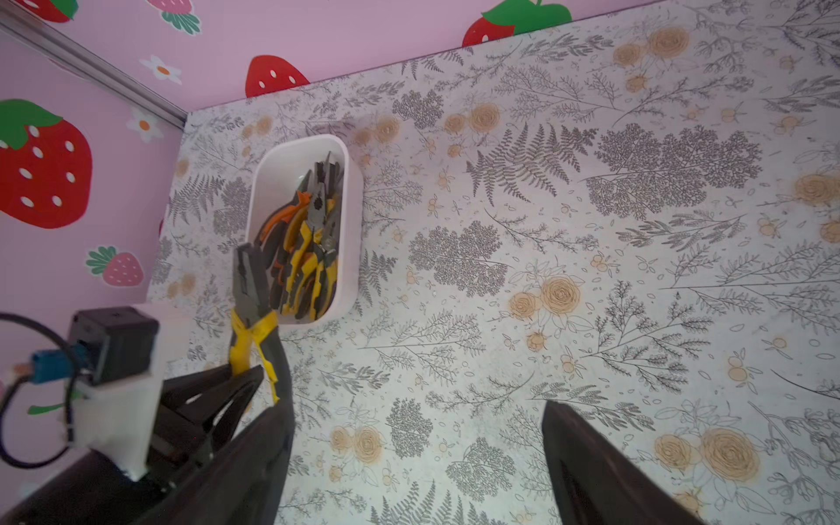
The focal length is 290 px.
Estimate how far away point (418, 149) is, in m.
0.445
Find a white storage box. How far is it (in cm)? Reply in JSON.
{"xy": [290, 159], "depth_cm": 45.8}
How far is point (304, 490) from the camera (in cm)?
40.0
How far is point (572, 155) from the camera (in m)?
0.367
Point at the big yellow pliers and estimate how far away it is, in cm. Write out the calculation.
Position in the image: (252, 318)
Edge pixels: (232, 330), (277, 319)
Size in pixels = √((277 - 232)² + (330 - 319)²) = 46 px
Actual size ≈ 3.5 cm
Depth = focal length · actual size / size in pixels = 290 · 3.5 / 46 = 22.1 cm
